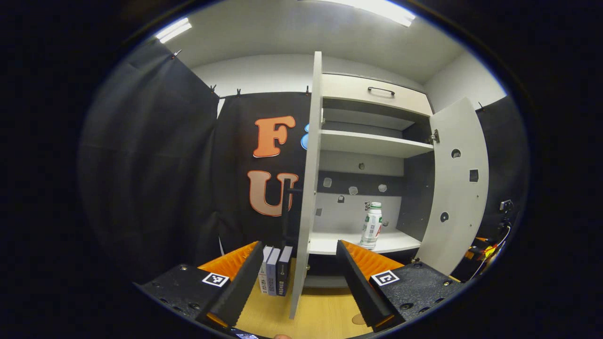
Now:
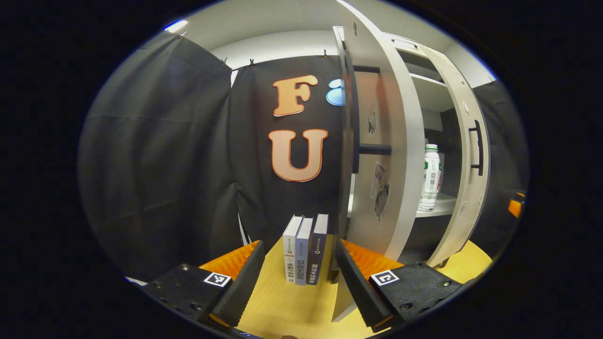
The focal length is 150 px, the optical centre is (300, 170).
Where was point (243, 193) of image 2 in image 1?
[224, 220]
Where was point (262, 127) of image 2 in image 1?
[242, 165]
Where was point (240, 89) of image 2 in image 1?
[225, 122]
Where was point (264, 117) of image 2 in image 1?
[244, 156]
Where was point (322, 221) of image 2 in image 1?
[287, 252]
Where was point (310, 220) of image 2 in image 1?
[278, 250]
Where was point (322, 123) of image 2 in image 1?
[294, 168]
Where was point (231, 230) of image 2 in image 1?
[212, 251]
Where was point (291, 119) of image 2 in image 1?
[268, 161]
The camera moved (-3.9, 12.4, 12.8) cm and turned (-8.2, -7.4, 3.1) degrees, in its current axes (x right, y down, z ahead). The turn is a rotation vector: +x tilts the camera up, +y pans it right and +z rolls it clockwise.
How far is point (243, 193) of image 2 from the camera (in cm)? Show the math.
Match in image 1: (224, 220)
Lens distortion: too large to triangulate
Depth by eye ≈ 88.0 cm
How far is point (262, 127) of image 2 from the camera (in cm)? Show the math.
Match in image 1: (242, 165)
Lens distortion: too large to triangulate
Depth by eye ≈ 84.7 cm
